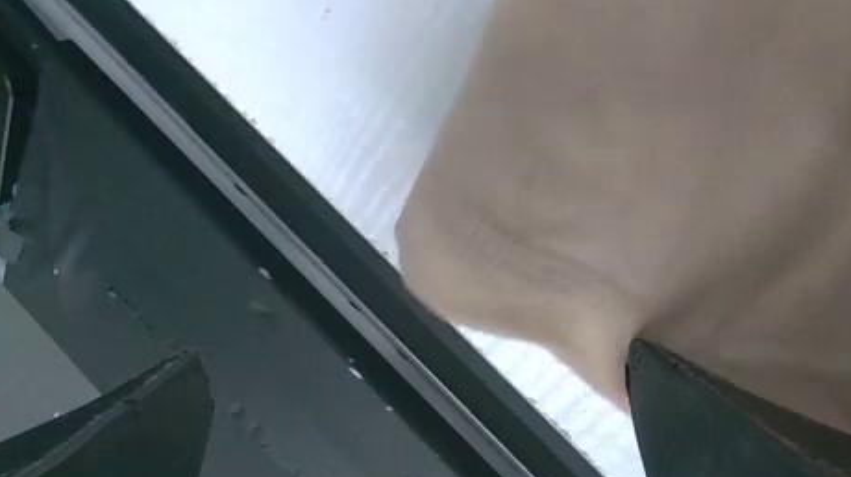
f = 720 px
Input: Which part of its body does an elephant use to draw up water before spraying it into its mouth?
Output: An elephant uses its trunk to draw up water.
Input: What forward distance along the tool axis separates the fingertips from the point near (x=295, y=376)? (in inches)
Output: 1.4in
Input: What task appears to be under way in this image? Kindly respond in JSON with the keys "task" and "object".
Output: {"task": "handling or picking up a piece of fabric", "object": "tan cloth"}
Input: do i go right to grab the point near (x=295, y=376)?
Output: no
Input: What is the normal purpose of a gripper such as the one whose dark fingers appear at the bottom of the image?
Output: A gripper is normally used to grasp, hold and move objects.
Input: How far do I shift left or right to line up with the point near (x=794, y=61)? (in inches)
Output: right: 2.4in
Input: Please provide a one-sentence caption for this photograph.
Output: A gripper is positioned over a piece of tan fabric lying on a white surface beside a dark, scuffed edge.
